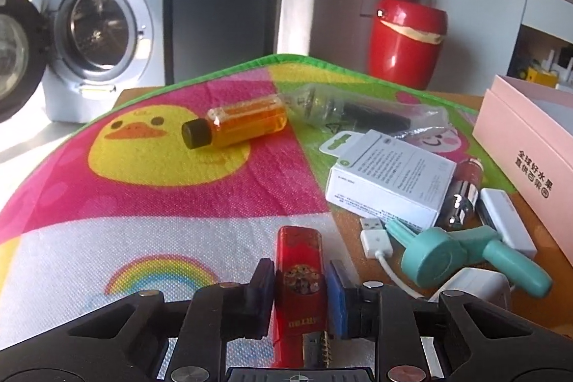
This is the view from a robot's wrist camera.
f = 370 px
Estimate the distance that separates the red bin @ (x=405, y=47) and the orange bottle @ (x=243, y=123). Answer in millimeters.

~986 mm

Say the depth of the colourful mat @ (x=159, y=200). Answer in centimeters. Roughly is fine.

~21 cm

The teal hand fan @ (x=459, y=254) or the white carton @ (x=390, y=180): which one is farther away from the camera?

the white carton

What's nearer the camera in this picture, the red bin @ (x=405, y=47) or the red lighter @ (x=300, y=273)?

the red lighter

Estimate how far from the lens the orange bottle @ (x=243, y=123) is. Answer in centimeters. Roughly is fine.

~26 cm

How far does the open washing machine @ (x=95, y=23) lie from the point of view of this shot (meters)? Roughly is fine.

~1.15 m

